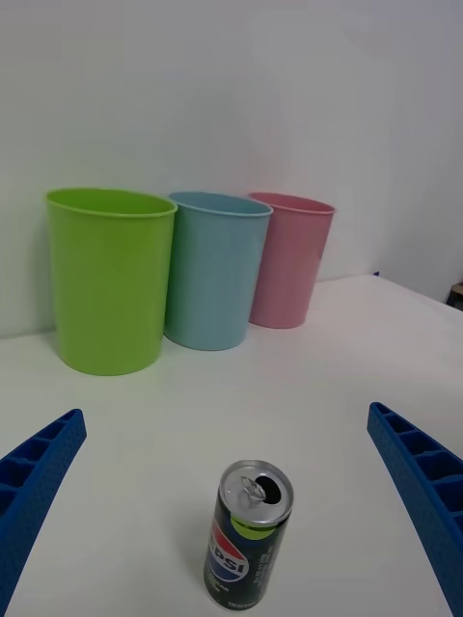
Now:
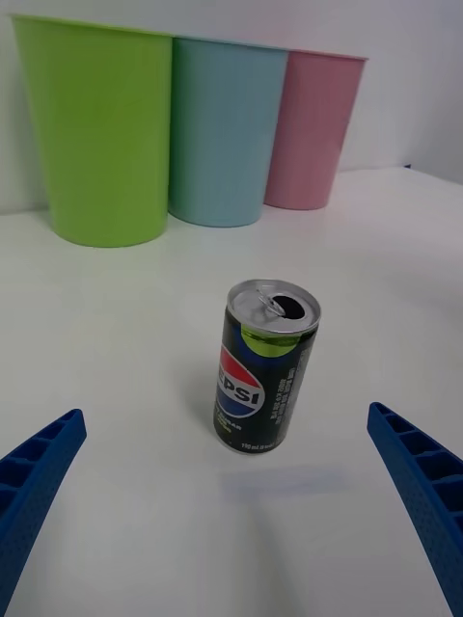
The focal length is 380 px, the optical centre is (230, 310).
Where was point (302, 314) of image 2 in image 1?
[279, 498]
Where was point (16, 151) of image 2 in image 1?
[32, 285]
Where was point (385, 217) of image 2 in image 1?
[356, 335]
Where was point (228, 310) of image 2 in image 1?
[220, 495]
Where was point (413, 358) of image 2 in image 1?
[377, 498]
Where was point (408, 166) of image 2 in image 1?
[377, 273]
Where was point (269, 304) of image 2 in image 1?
[253, 489]
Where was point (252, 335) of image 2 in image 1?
[239, 522]
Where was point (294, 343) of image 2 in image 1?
[272, 529]
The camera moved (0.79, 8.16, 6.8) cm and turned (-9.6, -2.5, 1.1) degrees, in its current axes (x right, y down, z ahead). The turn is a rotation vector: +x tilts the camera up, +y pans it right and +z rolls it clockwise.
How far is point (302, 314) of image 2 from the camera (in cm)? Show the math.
Same point in image 1: (279, 498)
Lens distortion: small
Corrected for the turn = (279, 498) rotated by (9.6, 2.5, -1.1) degrees = (295, 424)
Parallax in y = 424 - 314 = 110 px
Pixels from centre = 424 - 310 = 114 px
Depth = (focal length * move down - pixels from centre * move ahead) / parallax = (380 * 8.16 - 114 * 6.8) / 110 = (3100.8 - 775.2) / 110 = 2325.6 / 110 = 21.1 cm
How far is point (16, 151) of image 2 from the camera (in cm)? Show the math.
Same point in image 1: (32, 285)
Lens distortion: small
Corrected for the turn = (32, 285) rotated by (9.6, 2.5, -1.1) degrees = (47, 225)
Parallax in y = 225 - 151 = 74 px
Pixels from centre = 225 - 310 = -85 px
Depth = (focal length * move down - pixels from centre * move ahead) / parallax = (380 * 8.16 - (-85) * 6.8) / 74 = (3100.8 - (-578)) / 74 = 3678.8 / 74 = 49.7 cm
